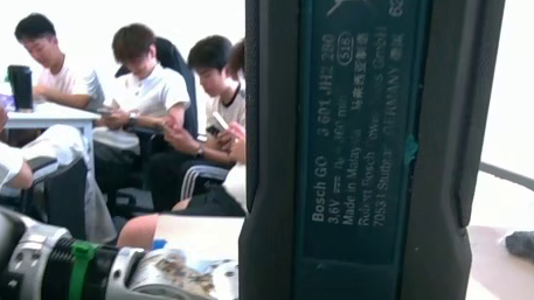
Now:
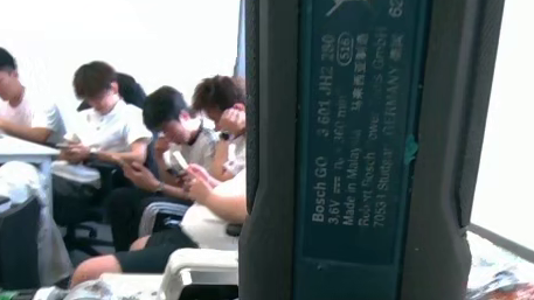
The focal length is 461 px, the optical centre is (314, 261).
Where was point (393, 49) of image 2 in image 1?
on the gripper
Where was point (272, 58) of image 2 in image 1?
on the gripper
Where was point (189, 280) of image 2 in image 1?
moved
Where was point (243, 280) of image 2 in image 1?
on the gripper
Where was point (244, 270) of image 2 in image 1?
on the gripper
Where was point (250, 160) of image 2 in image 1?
on the gripper
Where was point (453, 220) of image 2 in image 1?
on the gripper
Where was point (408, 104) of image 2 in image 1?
on the gripper
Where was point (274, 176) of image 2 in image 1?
on the gripper
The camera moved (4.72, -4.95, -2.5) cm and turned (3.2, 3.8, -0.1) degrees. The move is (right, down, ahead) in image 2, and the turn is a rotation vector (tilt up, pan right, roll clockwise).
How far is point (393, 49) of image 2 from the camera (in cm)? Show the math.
Same point in image 1: it moves with the camera, so can't triangulate
Depth ≈ 5.7 cm
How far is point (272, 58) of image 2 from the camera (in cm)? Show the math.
Same point in image 1: it moves with the camera, so can't triangulate
Depth ≈ 6.1 cm
